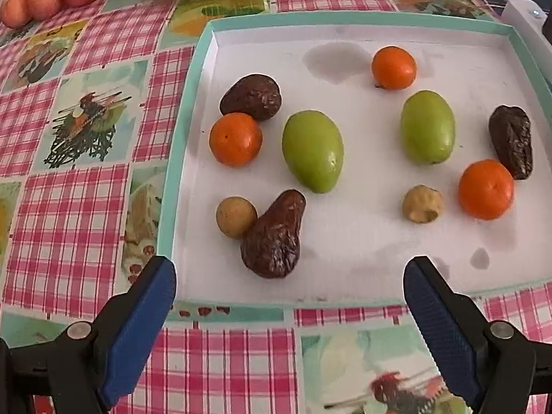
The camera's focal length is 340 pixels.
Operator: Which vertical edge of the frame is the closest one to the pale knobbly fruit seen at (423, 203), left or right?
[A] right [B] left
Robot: [A]
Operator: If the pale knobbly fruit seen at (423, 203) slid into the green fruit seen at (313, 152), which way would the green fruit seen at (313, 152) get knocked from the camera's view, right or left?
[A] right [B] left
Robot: [B]
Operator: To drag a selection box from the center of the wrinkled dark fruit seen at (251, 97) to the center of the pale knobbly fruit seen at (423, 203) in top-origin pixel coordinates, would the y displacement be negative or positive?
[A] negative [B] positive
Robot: [B]
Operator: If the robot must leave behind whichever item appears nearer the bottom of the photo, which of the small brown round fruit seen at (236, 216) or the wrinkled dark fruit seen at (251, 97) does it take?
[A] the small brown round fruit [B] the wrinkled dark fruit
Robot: [B]
